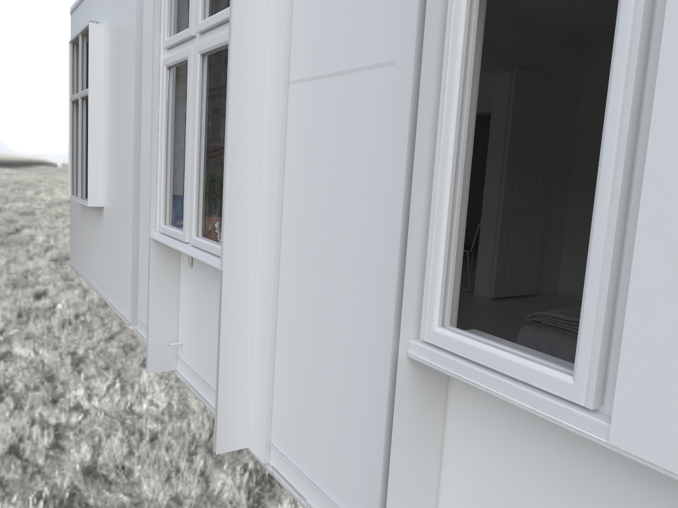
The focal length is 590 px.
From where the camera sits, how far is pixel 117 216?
4692 mm

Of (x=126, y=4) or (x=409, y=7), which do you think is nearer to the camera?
(x=409, y=7)

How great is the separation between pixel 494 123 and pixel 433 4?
16.4 ft

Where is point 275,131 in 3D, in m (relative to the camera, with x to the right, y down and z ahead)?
(-0.25, -0.47, 2.28)

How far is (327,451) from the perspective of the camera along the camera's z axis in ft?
6.74

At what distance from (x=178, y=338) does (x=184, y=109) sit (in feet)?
4.39

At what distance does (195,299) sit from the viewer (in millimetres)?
3173

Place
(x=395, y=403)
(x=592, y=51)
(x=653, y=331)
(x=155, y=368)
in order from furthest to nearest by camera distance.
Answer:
1. (x=592, y=51)
2. (x=155, y=368)
3. (x=395, y=403)
4. (x=653, y=331)

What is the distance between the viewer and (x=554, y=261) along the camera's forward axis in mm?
6677

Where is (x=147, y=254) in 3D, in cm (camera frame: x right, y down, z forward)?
(-130, 2, 397)

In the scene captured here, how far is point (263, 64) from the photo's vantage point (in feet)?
7.69

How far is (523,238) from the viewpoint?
6.23 m

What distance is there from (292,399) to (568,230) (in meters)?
5.26

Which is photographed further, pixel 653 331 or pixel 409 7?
pixel 409 7

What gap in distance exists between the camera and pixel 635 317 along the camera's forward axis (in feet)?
3.12

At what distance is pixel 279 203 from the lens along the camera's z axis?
2291mm

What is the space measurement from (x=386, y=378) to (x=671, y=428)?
0.94 m

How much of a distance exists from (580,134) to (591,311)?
6074mm

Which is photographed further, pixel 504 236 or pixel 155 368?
pixel 504 236

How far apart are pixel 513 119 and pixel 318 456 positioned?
4.67 m

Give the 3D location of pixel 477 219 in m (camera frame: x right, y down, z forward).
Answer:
(2.41, -0.57, 10.19)

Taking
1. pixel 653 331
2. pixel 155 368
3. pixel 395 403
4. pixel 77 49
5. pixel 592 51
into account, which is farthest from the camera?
pixel 592 51

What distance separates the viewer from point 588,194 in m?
6.43
